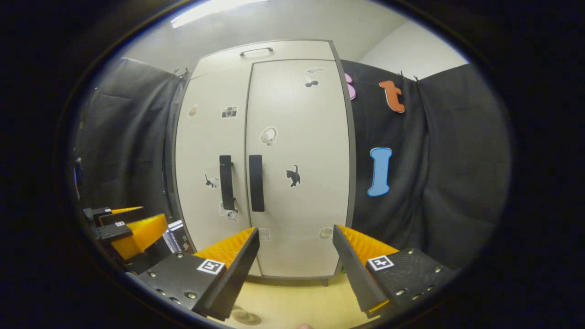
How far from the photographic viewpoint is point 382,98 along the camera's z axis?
656mm

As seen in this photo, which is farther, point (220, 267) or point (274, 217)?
point (274, 217)

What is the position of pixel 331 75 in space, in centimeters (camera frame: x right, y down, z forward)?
(10.5, -28.9, 31.5)

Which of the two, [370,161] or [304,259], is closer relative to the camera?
[304,259]

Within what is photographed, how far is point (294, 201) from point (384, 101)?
0.827 metres

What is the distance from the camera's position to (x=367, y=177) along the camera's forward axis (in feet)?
2.342

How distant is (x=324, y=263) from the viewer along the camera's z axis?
35.0 cm

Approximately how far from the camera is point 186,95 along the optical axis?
0.322 metres

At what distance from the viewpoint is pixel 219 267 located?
6.4 cm

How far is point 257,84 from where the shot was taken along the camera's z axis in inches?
12.89

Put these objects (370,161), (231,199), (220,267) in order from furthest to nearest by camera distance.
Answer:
(370,161)
(231,199)
(220,267)

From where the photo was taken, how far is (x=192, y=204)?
0.343 metres

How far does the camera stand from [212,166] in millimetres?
333

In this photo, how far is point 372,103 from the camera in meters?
0.667

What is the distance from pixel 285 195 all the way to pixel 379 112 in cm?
74.7

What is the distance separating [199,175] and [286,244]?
12.53 inches

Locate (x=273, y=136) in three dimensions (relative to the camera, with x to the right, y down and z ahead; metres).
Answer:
(-0.045, -0.083, 0.333)

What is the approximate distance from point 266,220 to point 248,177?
0.428 feet

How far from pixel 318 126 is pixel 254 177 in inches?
7.67

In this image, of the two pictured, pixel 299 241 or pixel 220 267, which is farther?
pixel 299 241

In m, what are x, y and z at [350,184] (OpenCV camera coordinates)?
(0.137, 0.045, 0.328)

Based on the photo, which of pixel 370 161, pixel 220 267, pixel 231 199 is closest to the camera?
pixel 220 267

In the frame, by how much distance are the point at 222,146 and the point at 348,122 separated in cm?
31.5
